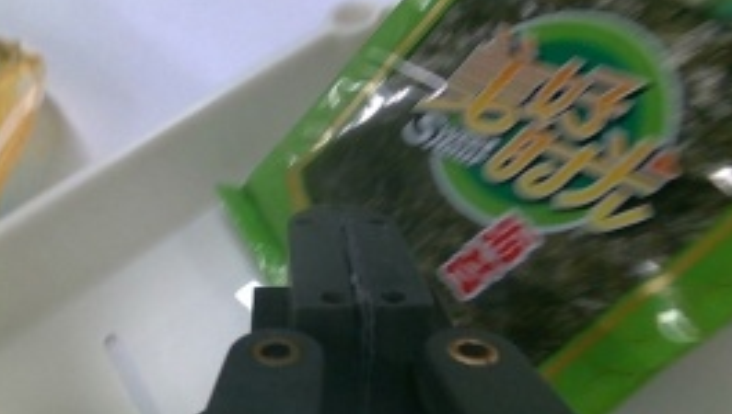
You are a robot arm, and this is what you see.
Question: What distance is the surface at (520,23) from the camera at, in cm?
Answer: Maybe 14.0 cm.

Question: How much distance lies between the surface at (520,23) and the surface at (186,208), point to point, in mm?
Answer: It's about 106 mm.

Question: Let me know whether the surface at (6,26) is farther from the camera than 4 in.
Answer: yes

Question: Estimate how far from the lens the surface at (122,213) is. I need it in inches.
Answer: It's roughly 6.5 in from the lens.

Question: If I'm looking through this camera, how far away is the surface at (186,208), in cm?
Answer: Close to 18.0 cm.

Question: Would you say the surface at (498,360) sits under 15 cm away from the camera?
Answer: yes

